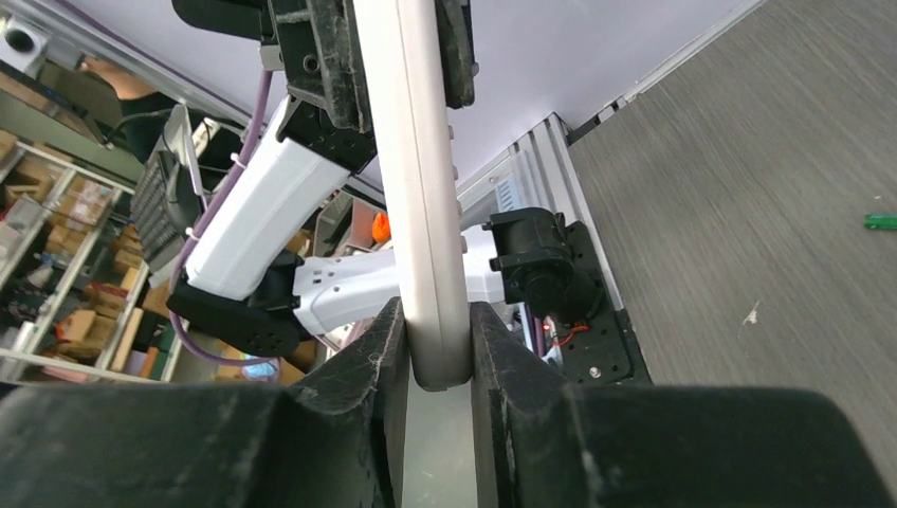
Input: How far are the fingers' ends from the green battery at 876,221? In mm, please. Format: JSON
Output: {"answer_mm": 378}
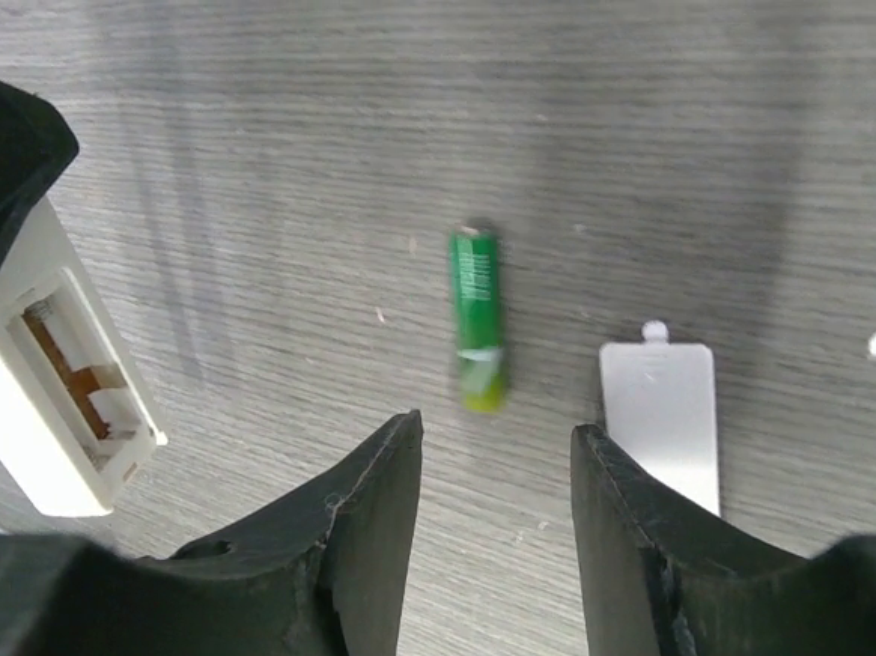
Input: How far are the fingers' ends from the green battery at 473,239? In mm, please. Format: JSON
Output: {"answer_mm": 45}
